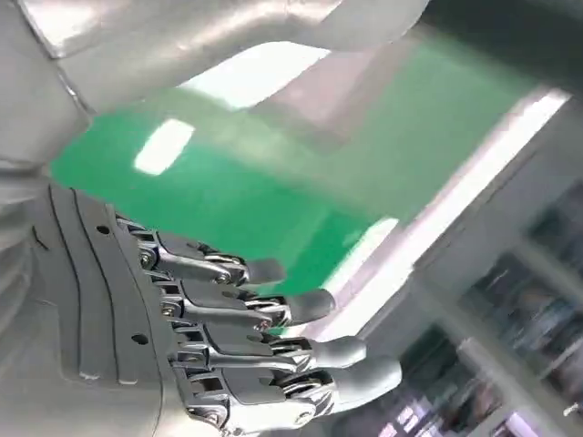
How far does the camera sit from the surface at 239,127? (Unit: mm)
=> 407 mm
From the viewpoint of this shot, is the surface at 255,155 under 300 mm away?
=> no
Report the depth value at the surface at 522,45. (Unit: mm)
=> 301 mm
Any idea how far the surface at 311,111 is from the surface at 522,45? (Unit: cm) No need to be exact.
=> 19 cm
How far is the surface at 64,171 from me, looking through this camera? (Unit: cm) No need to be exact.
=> 39 cm
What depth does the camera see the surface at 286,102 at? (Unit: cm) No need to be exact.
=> 37 cm
